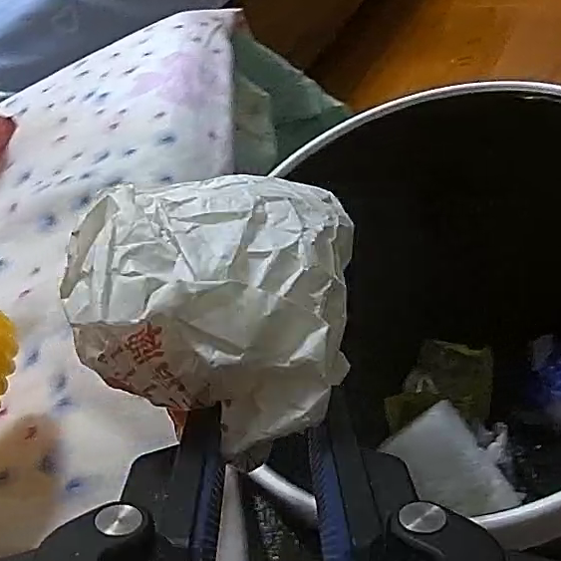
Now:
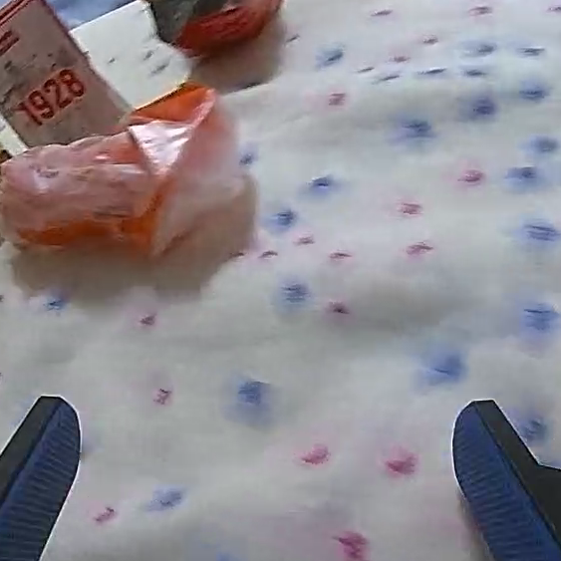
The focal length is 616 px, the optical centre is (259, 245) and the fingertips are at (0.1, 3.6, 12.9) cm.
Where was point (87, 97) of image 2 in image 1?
out of view
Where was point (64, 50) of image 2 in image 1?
out of view
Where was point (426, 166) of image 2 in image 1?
[50, 243]
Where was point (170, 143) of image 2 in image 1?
out of view
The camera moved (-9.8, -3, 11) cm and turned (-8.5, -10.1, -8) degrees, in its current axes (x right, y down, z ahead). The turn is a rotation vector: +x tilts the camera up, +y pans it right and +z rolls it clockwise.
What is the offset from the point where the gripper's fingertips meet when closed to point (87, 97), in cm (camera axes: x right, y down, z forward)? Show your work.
Match in image 1: out of view, so can't triangulate
Depth by eye ≈ 26.1 cm
Right of the camera ≈ -7.6 cm
Down from the camera ≈ -6.6 cm
From the fingertips = (right, down, depth) − fingertips = (-7.6, -6.6, 26.1) − (0.1, 3.6, 12.9) = (-7.7, -10.2, 13.2) cm
Is that point where the fingertips would close? no
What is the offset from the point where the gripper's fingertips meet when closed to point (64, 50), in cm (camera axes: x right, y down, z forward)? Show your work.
Match in image 1: out of view, so can't triangulate
Depth by eye ≈ 24.6 cm
Right of the camera ≈ -8.4 cm
Down from the camera ≈ -8.4 cm
From the fingertips = (right, down, depth) − fingertips = (-8.4, -8.4, 24.6) − (0.1, 3.6, 12.9) = (-8.5, -12.0, 11.7) cm
Is that point where the fingertips would close? no
